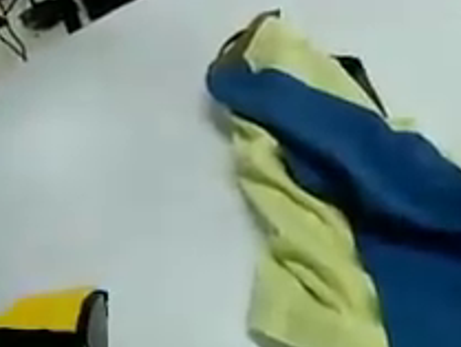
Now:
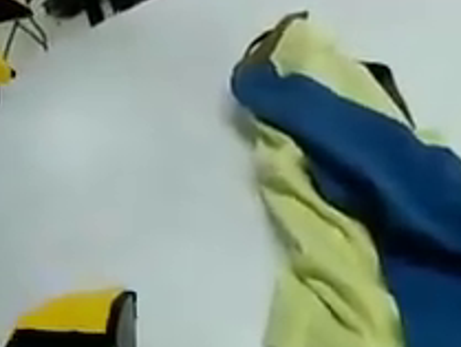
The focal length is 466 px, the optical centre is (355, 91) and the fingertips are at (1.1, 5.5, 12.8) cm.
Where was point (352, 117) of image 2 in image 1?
[324, 107]
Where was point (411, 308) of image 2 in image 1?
[387, 285]
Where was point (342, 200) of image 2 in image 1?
[317, 185]
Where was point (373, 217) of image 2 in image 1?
[349, 202]
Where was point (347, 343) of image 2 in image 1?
[326, 321]
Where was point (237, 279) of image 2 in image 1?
[216, 267]
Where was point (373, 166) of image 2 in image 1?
[347, 153]
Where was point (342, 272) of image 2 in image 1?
[320, 254]
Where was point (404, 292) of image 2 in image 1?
[380, 270]
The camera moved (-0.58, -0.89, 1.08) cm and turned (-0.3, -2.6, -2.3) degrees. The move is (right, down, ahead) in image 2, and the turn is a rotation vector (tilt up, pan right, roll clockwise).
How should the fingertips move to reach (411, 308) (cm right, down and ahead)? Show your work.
In image 1: (387, 285)
Lens distortion: too large to triangulate
Estimated depth: about 22.3 cm
Right of the camera: about 2.9 cm
Down from the camera: about 11.3 cm
Offset = (right, down, depth) - fingertips = (2.9, 11.3, 22.3) - (1.1, 5.5, 12.8) = (1.8, 5.8, 9.5) cm
Is that point where the fingertips would close? no
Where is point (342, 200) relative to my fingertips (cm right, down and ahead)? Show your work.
In image 1: (317, 185)
Lens distortion: small
With the camera's turn undone = (317, 185) rotated by (0.3, 2.6, 2.3) degrees = (335, 181)
Shift in y = 181 - 200 = -19 px
Pixels from centre = 181 - 91 = 90 px
Depth = (focal length * move down - pixels from centre * move ahead) / shift = (466 * (-0.89) - 90 * 1.08) / (-19) = (-414.74 - 97.2) / (-19) = -511.94 / (-19) = 26.9 cm
Right of the camera = (x - centre x) * depth / focal length = (342 - 355) * 26.9 / 466 = -0.8 cm
Down from the camera = (y - centre y) * depth / focal length = (200 - 91) * 26.9 / 466 = 6.3 cm
Offset = (right, down, depth) - fingertips = (-0.8, 6.3, 26.9) - (1.1, 5.5, 12.8) = (-1.9, 0.8, 14.1) cm
Is that point where the fingertips would close? no
